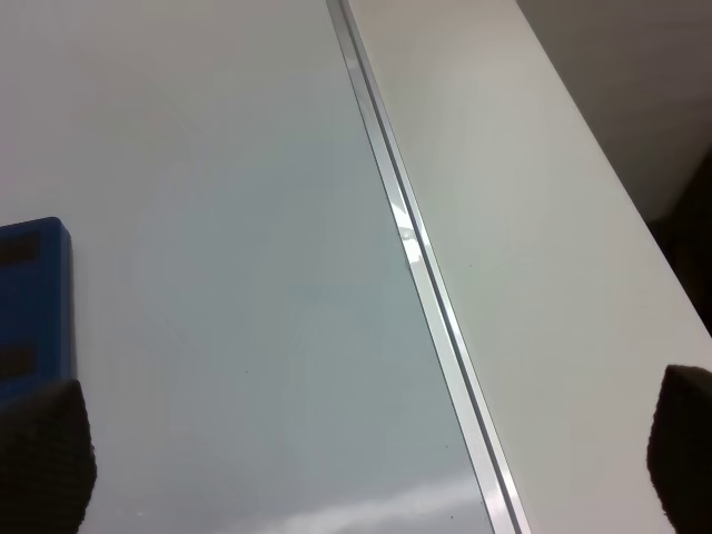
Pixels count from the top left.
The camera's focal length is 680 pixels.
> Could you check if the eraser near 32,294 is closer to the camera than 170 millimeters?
No.
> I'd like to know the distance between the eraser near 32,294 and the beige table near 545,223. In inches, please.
Roughly 13.1 inches.
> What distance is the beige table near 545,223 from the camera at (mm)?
Roughly 480 millimeters.
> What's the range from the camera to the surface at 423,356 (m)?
Roughly 0.402 meters.
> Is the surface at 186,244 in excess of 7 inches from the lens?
Yes.
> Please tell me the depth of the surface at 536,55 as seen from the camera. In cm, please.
Roughly 59.7 centimeters.
